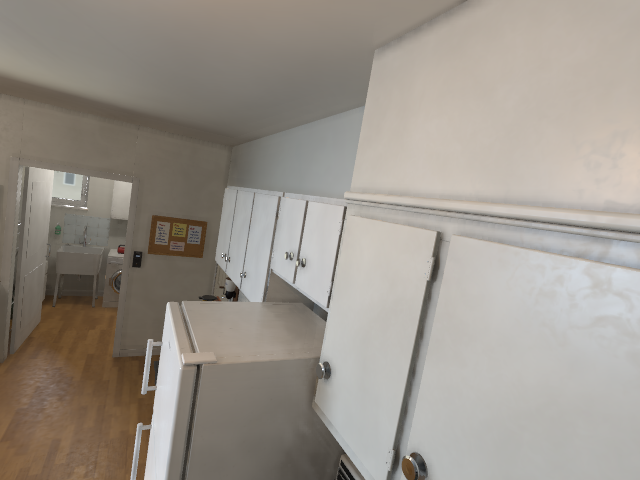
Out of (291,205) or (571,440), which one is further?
(291,205)

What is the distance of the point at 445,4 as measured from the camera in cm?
84.2

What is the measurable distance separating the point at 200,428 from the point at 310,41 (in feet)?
4.322

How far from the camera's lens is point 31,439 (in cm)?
266.4

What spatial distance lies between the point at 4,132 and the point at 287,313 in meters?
3.577

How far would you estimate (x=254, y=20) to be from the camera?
3.535 feet

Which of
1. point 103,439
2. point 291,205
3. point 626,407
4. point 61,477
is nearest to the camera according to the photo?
point 626,407

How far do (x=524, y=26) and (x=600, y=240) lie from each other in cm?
45.0

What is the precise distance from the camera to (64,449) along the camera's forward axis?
2623mm

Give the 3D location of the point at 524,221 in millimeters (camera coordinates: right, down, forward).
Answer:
(375, -34, 627)

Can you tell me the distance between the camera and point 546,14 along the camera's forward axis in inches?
25.28

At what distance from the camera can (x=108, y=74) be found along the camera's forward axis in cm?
197.1

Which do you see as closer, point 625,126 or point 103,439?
point 625,126

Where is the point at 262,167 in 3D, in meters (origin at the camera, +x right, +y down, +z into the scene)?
(-0.524, -0.661, 3.118)

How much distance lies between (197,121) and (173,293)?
224.9 centimetres

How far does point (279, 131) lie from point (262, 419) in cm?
219.5

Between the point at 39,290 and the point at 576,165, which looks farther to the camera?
the point at 39,290

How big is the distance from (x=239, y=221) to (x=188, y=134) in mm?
1988

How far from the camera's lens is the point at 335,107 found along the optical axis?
1857mm

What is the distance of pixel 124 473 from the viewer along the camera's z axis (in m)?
2.504

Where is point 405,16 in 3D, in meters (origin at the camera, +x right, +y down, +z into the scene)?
(0.230, -0.601, 0.920)

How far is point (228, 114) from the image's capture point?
2.477m

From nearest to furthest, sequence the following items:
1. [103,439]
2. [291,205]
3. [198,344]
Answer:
[198,344] < [291,205] < [103,439]
